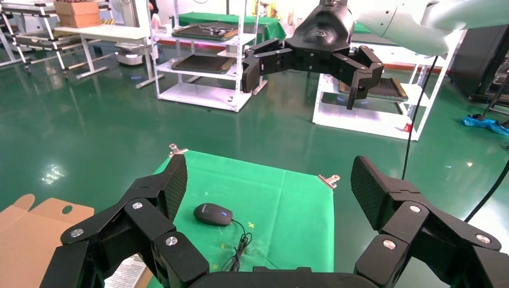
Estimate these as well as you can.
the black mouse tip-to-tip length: 0.10 m
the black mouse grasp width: 0.05 m
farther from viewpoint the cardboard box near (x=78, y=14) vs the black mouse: the cardboard box
